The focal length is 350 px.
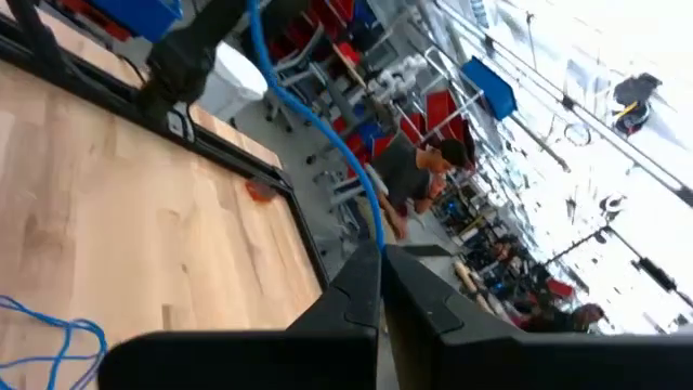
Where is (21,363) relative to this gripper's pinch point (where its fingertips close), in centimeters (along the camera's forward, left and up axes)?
(16.5, 26.8, -11.3)

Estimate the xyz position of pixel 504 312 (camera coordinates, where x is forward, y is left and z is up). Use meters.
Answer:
(2.607, -1.166, -0.866)

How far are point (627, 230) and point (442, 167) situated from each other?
2827 mm

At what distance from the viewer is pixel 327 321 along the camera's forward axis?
6.0 centimetres

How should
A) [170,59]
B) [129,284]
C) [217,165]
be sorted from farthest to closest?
[217,165], [170,59], [129,284]

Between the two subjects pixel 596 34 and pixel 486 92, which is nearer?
pixel 486 92

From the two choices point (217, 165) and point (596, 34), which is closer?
point (217, 165)

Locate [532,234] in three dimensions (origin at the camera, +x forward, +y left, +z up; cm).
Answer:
(432.4, -228.3, -46.8)

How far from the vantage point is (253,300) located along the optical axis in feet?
1.760

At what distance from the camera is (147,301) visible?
39.2 cm

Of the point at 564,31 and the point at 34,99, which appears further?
the point at 564,31

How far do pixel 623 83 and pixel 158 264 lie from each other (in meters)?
4.413

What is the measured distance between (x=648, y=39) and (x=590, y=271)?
233.5 centimetres

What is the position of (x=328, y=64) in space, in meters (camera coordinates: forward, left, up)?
(4.084, 0.228, 1.545)

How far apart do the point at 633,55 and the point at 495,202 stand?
2.033m

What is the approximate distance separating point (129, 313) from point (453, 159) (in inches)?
87.14

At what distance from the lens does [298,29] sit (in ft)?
14.127

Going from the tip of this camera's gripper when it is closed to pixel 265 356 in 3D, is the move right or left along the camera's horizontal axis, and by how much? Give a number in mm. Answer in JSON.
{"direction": "left", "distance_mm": 19}

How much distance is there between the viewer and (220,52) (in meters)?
1.679

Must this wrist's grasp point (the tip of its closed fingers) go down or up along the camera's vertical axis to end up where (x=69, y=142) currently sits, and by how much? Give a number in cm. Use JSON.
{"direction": "up", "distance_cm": 8.8}

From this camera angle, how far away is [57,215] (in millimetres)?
371

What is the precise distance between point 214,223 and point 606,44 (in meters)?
4.319

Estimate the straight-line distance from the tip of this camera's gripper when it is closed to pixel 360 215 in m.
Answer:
2.158

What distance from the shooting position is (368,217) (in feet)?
7.376

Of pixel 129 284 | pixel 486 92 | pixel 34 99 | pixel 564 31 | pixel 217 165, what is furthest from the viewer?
pixel 564 31

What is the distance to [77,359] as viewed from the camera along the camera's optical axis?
305mm

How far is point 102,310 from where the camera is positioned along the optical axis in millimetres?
346
